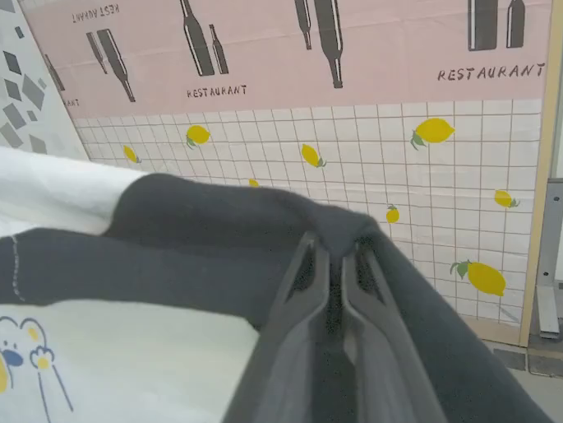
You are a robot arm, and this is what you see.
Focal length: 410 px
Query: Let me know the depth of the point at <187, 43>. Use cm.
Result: 93.4 cm.
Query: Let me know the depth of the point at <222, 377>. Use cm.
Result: 16.1 cm.
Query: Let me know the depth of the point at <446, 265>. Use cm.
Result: 90.6 cm.
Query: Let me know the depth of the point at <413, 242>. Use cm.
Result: 91.5 cm.
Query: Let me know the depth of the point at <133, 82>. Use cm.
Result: 107.6 cm.
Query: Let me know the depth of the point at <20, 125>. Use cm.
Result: 142.2 cm.
